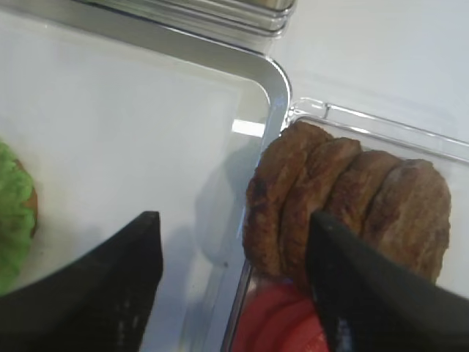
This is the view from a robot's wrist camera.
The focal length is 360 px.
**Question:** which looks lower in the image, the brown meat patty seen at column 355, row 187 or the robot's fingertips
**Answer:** the robot's fingertips

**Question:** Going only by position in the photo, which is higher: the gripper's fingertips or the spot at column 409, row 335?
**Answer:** the gripper's fingertips

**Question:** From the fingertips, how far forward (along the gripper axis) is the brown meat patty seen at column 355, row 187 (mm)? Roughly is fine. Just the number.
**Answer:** 60

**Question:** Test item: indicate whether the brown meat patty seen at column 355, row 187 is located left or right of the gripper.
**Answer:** right

